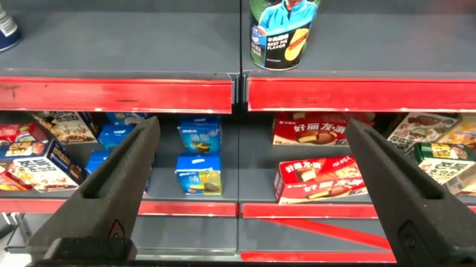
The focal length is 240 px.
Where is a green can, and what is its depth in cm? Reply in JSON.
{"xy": [283, 33], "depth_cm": 26.4}
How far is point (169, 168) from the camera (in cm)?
67.6
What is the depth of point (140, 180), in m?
0.098
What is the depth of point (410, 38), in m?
0.337
